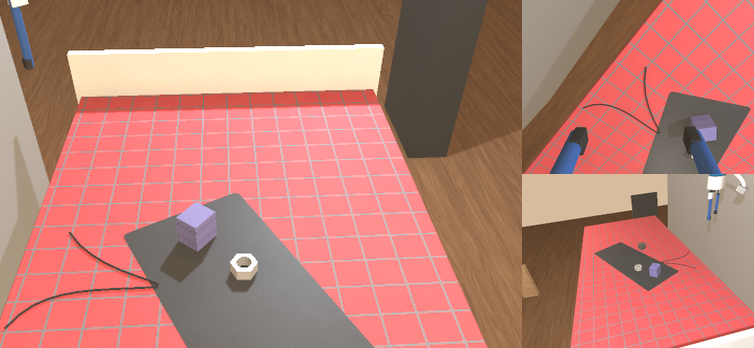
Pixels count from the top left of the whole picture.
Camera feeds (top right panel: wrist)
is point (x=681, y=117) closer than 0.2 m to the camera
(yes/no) no
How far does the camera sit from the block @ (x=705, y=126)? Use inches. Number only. 17.4
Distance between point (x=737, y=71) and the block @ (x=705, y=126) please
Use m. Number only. 0.156
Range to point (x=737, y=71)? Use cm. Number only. 43.0
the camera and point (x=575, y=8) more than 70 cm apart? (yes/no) no
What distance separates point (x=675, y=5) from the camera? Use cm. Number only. 36.7
